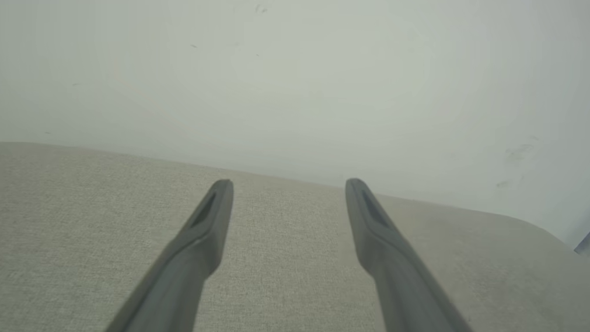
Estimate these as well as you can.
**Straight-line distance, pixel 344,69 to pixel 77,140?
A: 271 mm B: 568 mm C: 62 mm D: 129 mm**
B

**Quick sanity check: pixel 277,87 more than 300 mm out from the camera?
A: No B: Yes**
B

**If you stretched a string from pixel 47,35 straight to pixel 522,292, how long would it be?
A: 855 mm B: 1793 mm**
A

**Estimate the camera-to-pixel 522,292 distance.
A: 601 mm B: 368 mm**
B

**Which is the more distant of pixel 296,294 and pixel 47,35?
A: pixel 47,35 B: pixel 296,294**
A

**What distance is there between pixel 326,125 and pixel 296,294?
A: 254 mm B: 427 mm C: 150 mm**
B

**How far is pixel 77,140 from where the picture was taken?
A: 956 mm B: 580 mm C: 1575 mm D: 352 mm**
B

